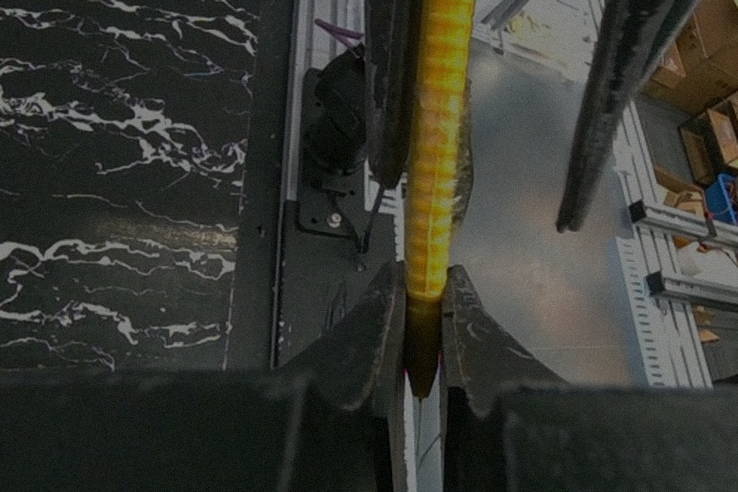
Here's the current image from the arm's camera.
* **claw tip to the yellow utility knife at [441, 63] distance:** 6 centimeters
